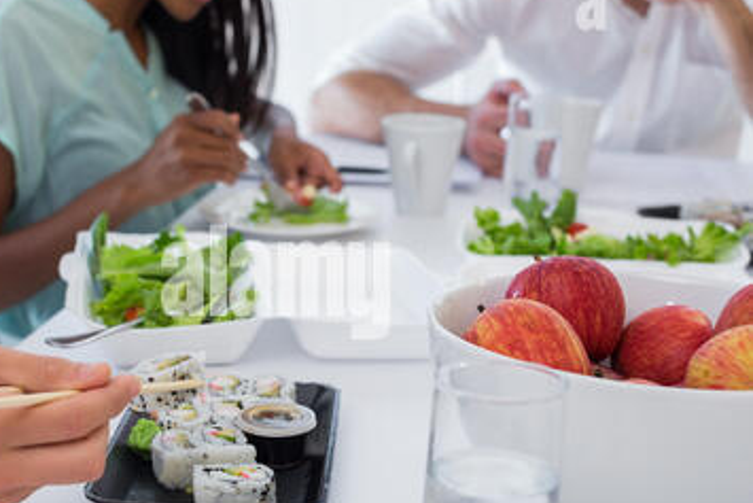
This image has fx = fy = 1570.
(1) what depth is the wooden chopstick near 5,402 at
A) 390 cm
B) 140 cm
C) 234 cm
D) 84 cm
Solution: D)
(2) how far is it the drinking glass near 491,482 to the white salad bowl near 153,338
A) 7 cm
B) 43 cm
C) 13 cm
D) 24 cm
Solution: B)
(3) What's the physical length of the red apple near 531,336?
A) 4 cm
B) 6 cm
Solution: B)
